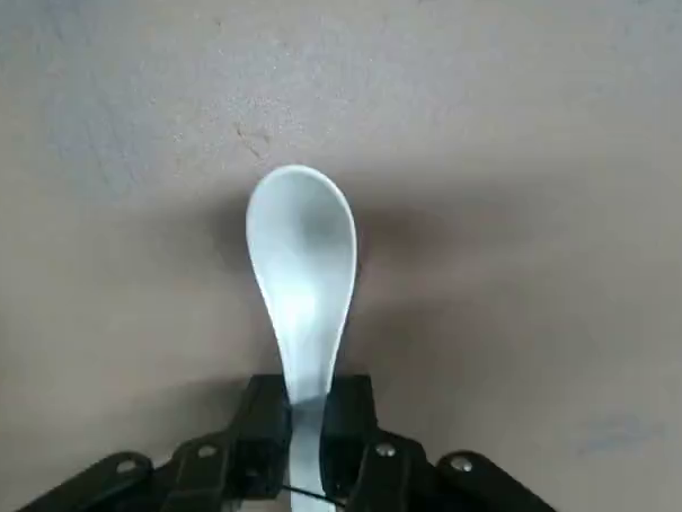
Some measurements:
The range from the camera to the spot at (247, 115) is 0.146 m.
When the spot at (318, 344) and the spot at (406, 387) are compared by camera distance, the farther is the spot at (406, 387).
The direct distance between the white spoon @ (303, 282) and the spot at (256, 21) works out to 0.086 m.
The vector from the spot at (247, 115) to the spot at (564, 81) has a length of 0.106 m.
